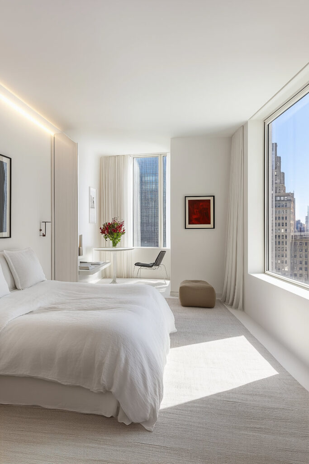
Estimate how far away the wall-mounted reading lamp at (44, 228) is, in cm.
431.6
